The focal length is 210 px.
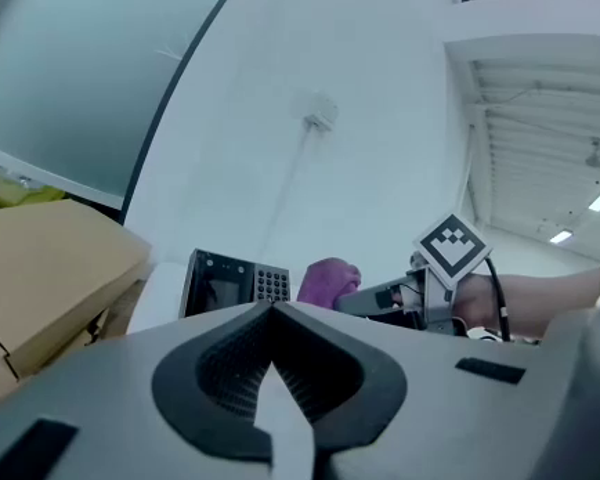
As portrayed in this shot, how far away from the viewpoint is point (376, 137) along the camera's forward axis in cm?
72.2

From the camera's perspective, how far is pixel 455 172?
158.2 cm

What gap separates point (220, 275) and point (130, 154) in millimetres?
605

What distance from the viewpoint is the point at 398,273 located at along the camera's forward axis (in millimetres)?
1253

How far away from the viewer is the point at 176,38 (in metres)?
0.437

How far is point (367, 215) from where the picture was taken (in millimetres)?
834

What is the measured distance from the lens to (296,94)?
1.531 ft

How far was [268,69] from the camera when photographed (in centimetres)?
39.5

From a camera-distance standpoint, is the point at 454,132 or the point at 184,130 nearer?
the point at 184,130

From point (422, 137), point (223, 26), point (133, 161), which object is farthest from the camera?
point (422, 137)

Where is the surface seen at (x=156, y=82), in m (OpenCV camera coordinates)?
(-0.471, -0.523, 0.471)

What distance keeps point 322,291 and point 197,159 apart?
1.147ft

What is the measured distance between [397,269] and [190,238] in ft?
3.798

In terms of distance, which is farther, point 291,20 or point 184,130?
point 291,20

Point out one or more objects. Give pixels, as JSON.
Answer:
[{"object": "glazed partition", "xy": [58, 61]}]

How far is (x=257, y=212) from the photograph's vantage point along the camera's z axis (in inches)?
20.68

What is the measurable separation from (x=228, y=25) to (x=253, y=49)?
0.080 m

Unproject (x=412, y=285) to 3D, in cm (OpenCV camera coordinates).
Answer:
(12.9, 5.4, 23.2)
